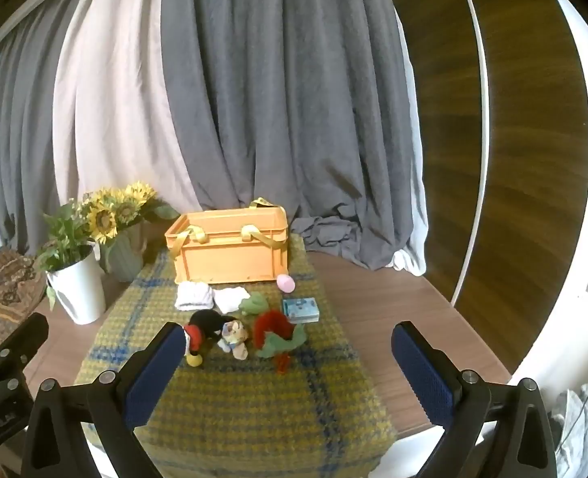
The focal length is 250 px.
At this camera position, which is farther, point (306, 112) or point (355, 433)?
point (306, 112)

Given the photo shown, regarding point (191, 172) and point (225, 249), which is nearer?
point (225, 249)

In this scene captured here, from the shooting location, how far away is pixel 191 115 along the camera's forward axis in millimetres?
595

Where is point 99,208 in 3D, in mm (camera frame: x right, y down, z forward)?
(-457, -79, 458)

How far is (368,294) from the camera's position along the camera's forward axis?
565mm

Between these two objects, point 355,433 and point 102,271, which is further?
point 102,271

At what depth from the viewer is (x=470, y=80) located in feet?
1.168

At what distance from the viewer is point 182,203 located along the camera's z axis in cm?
73.8

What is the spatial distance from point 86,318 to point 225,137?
1.945 feet

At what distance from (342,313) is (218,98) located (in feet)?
2.065

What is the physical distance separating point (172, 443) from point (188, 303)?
30.0cm

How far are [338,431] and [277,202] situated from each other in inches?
23.94

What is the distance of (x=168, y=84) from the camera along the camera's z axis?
577mm

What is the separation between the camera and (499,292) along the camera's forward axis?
0.353 meters

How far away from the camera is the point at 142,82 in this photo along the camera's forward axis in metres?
0.530

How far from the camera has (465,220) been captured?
46.0cm

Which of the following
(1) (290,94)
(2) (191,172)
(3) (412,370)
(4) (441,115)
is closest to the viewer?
(3) (412,370)

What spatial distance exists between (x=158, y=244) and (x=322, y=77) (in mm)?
702

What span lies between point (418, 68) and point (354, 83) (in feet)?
0.672

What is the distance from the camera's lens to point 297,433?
25.4 centimetres

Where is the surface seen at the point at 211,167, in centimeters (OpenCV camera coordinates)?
(-23.2, -20.4, 66.2)

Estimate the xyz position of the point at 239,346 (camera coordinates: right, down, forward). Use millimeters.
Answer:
(-93, 183, 392)

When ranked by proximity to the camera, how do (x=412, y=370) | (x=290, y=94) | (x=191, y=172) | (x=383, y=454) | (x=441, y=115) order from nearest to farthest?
(x=412, y=370) → (x=383, y=454) → (x=441, y=115) → (x=290, y=94) → (x=191, y=172)
